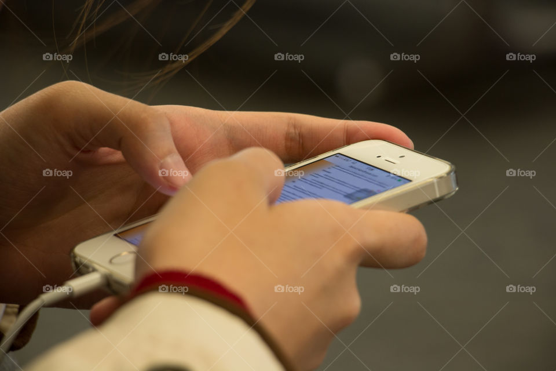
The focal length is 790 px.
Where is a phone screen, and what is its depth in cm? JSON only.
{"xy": [321, 184], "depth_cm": 25.9}
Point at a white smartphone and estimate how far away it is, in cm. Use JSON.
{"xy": [306, 180], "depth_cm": 26.2}
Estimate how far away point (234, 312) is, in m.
0.17
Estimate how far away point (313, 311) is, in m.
0.20
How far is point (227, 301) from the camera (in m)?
0.17
